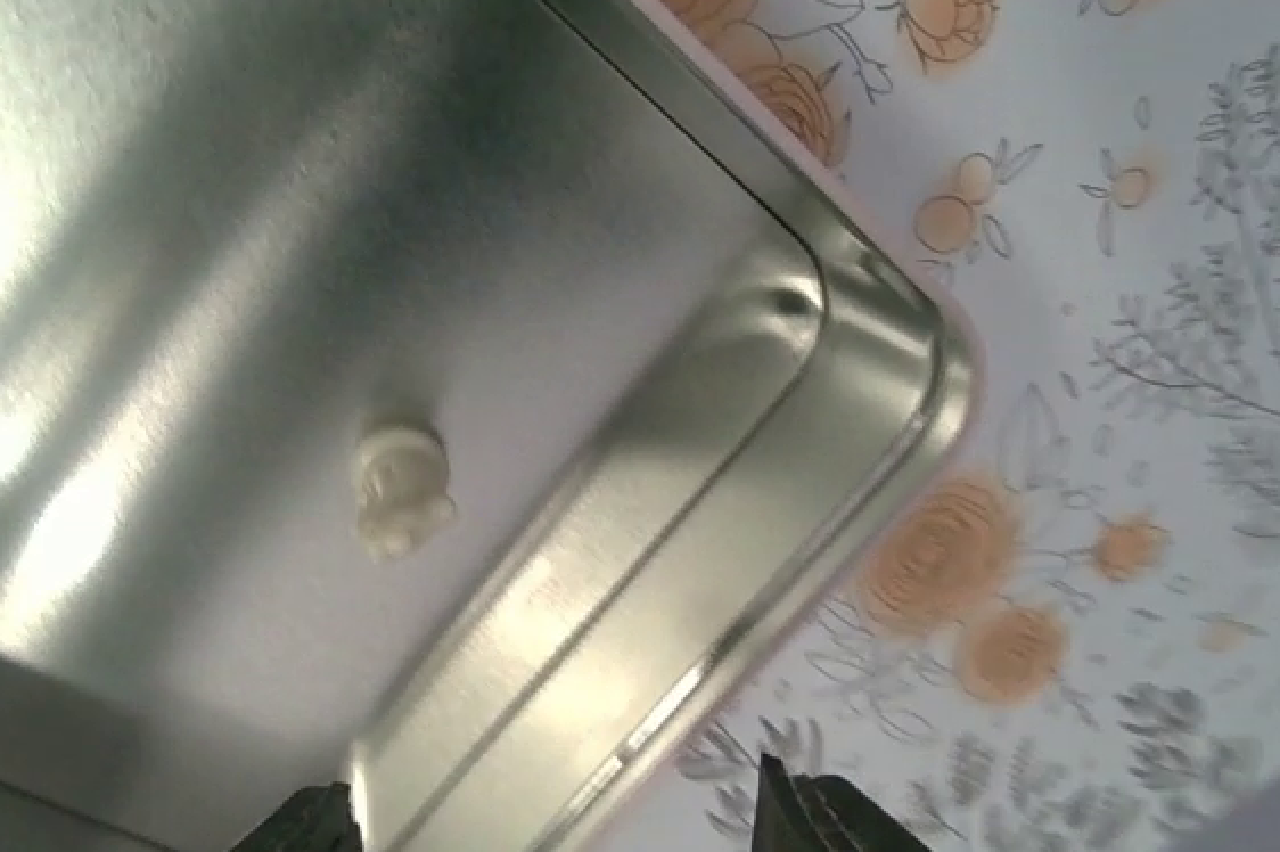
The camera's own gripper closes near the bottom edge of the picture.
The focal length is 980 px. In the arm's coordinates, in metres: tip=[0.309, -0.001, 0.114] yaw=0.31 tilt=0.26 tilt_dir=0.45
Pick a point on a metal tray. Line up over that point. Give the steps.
Metal tray: pixel (103, 213)
Going straight down, the gripper lands at: (452, 473)
Error right in the picture ≈ -0.054 m
Error up in the picture ≈ 0.049 m
Picture right, in the arm's axes = (cos(yaw), sin(yaw)) = (cos(0.31), sin(0.31)) = (0.952, 0.305)
Picture up, in the arm's axes = (-sin(yaw), cos(yaw)) = (-0.305, 0.952)
Move = error right × picture right + error up × picture up = -0.054 × (0.952, 0.305) + 0.049 × (-0.305, 0.952) = (-0.066, 0.030) m
Target = tip + move = (0.309, -0.001) + (-0.066, 0.030) = (0.243, 0.029) m
Length of the move = √((-0.066)² + 0.030²) = 0.072 m
Lined up to begin with (within 0.02 m)? 0.072 ≥ 0.02, so no
